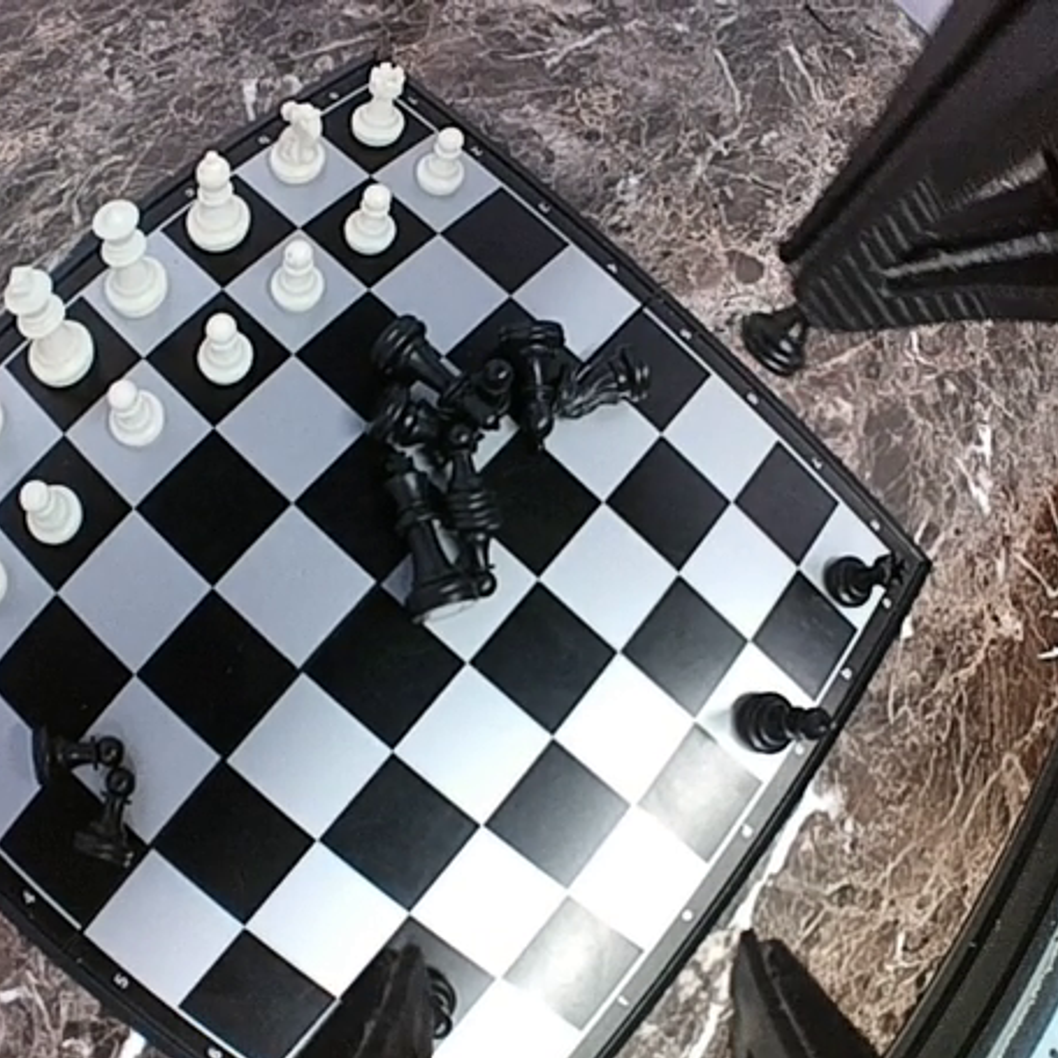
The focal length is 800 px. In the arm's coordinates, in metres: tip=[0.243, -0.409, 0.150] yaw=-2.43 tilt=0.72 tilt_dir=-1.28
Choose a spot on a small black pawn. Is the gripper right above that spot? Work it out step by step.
Small black pawn: pixel (771, 725)
Going straight down, the gripper lands at: (430, 860)
Error right in the picture ≈ 0.100 m
Error up in the picture ≈ 0.035 m
Picture right, in the arm's axes = (cos(yaw), sin(yaw)) = (cos(-2.43), sin(-2.43)) = (-0.757, -0.653)
Picture up, in the arm's axes = (-sin(yaw), cos(yaw)) = (0.653, -0.757)
Move = error right × picture right + error up × picture up = 0.100 × (-0.757, -0.653) + 0.035 × (0.653, -0.757) = (-0.053, -0.092) m
Goal = tip + move = (0.243, -0.409) + (-0.053, -0.092) = (0.190, -0.501) m
Length of the move = √((-0.053)² + (-0.092)²) = 0.106 m
Lined up (within 0.02 m)? 0.106 ≥ 0.02, so no
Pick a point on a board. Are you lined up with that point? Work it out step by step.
Board: pixel (513, 787)
Going straight down, the gripper lands at: (430, 860)
Error right in the picture ≈ 0.024 m
Error up in the picture ≈ 0.020 m
Picture right, in the arm's axes = (cos(yaw), sin(yaw)) = (cos(-2.43), sin(-2.43)) = (-0.757, -0.653)
Picture up, in the arm's axes = (-sin(yaw), cos(yaw)) = (0.653, -0.757)
Move = error right × picture right + error up × picture up = 0.024 × (-0.757, -0.653) + 0.020 × (0.653, -0.757) = (-0.005, -0.031) m
Goal = tip + move = (0.243, -0.409) + (-0.005, -0.031) = (0.238, -0.440) m
Length of the move = √((-0.005)² + (-0.031)²) = 0.031 m
Lined up (within 0.02 m)? 0.031 ≥ 0.02, so no
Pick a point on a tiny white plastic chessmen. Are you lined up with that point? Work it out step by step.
Tiny white plastic chessmen: pixel (219, 219)
Going straight down, the gripper lands at: (430, 860)
Error right in the picture ≈ -0.071 m
Error up in the picture ≈ 0.178 m
Picture right, in the arm's axes = (cos(yaw), sin(yaw)) = (cos(-2.43), sin(-2.43)) = (-0.757, -0.653)
Picture up, in the arm's axes = (-sin(yaw), cos(yaw)) = (0.653, -0.757)
Move = error right × picture right + error up × picture up = -0.071 × (-0.757, -0.653) + 0.178 × (0.653, -0.757) = (0.170, -0.088) m
Goal = tip + move = (0.243, -0.409) + (0.170, -0.088) = (0.413, -0.497) m
Length of the move = √(0.170² + (-0.088)²) = 0.191 m
Lined up (within 0.02 m)? 0.191 ≥ 0.02, so no
